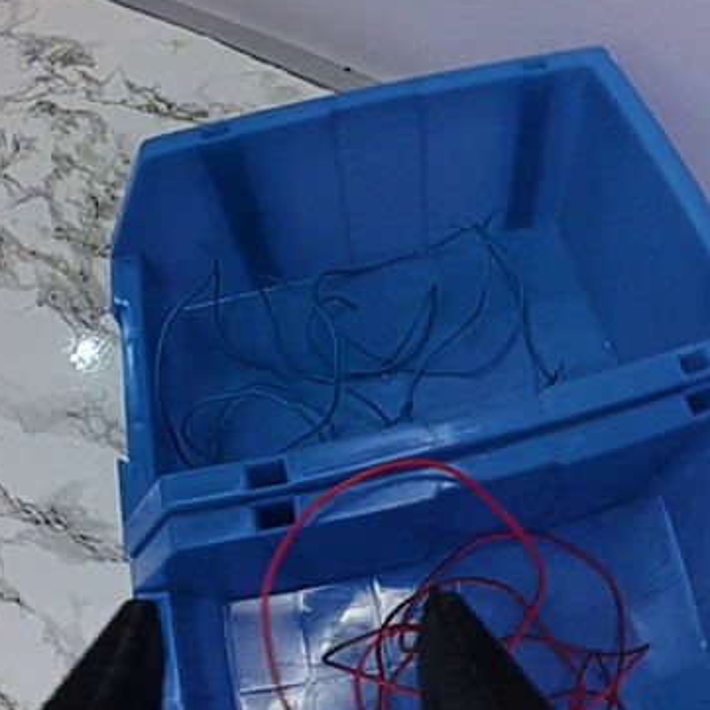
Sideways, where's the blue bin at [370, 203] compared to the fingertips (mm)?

39 millimeters right.

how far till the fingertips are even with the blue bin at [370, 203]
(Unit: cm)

23.5 centimeters.

